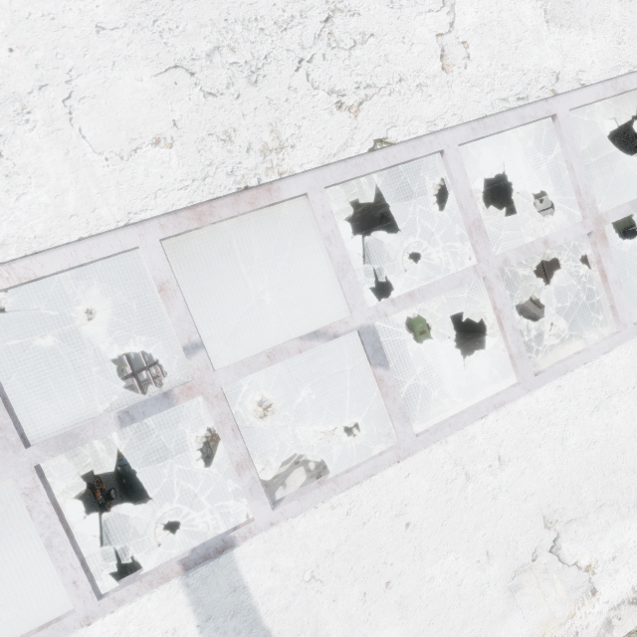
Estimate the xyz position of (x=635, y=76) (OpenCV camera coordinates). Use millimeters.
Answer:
(3217, -2460, 3232)

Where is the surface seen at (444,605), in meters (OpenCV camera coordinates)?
(1.09, 2.49, 2.76)

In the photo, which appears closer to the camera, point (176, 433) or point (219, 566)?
point (219, 566)

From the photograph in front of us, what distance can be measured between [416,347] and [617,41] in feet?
26.0

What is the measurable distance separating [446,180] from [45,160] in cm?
310

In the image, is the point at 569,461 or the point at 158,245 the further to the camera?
the point at 569,461

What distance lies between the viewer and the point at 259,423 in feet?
40.9

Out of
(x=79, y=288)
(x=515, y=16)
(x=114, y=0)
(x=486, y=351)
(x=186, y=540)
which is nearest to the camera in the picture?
(x=114, y=0)

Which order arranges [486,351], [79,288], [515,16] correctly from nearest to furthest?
[515,16] → [79,288] → [486,351]

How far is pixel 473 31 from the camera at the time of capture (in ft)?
9.20

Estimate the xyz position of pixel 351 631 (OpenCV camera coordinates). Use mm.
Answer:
(271, 2545, 2590)

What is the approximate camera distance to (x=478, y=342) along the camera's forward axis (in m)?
12.6

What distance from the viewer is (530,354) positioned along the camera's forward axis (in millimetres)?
9906

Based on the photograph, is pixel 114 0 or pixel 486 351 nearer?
pixel 114 0

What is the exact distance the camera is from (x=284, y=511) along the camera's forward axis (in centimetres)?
251

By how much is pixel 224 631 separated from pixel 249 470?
1.19 meters

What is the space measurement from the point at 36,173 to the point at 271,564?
10.7 ft

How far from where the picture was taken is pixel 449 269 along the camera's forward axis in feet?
46.4

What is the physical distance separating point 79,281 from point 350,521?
32.8ft

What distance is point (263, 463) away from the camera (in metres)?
9.52

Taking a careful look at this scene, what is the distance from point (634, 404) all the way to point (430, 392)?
6912 mm

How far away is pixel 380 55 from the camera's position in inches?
103

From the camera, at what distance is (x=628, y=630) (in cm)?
319
